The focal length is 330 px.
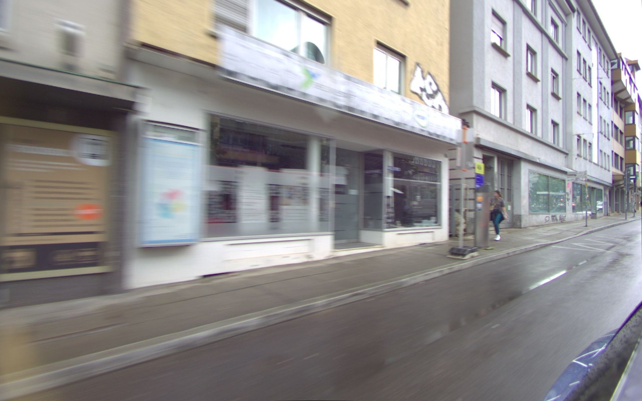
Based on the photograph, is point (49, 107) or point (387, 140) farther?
point (387, 140)

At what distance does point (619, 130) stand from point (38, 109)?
1931 inches

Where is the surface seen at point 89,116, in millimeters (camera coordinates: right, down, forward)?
(-3148, -1076, 4606)

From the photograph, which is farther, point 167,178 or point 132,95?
point 167,178

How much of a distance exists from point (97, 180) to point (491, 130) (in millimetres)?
13695

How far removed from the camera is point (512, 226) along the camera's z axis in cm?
1515

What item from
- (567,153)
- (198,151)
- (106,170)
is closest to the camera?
(106,170)

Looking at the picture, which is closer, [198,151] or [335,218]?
[198,151]

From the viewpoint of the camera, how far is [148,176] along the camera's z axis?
492 cm

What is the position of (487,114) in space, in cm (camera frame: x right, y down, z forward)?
(680, -314, 1326)

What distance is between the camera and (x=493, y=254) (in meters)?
8.30

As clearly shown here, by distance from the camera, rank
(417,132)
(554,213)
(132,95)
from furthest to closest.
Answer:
(554,213) > (417,132) > (132,95)

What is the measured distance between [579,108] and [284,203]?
2366 centimetres

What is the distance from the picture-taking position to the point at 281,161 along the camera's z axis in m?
12.0

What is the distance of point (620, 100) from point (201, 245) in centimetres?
4801

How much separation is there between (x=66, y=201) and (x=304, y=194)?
15.0 ft

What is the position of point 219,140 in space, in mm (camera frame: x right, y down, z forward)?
(-1813, -1014, 6176)

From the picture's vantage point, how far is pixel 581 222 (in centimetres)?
1907

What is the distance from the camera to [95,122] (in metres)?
4.65

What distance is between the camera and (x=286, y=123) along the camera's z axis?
6835mm

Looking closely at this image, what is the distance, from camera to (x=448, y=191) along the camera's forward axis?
1333cm

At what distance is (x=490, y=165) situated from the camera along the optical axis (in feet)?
46.0

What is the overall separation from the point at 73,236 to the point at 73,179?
74 centimetres
